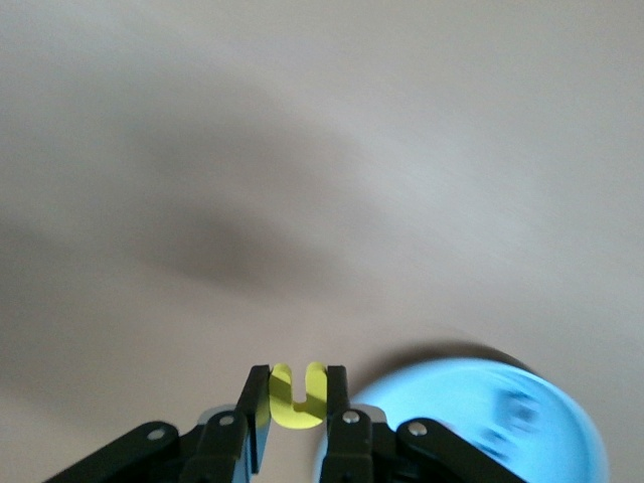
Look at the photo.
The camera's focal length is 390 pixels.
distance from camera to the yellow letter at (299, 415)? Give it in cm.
Approximately 15cm.
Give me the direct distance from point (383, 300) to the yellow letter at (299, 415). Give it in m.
Approximately 0.13m.
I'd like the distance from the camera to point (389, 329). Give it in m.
Approximately 0.27m.
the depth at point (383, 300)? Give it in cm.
Approximately 27cm.
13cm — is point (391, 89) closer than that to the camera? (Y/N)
N.
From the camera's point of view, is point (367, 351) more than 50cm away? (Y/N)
N.
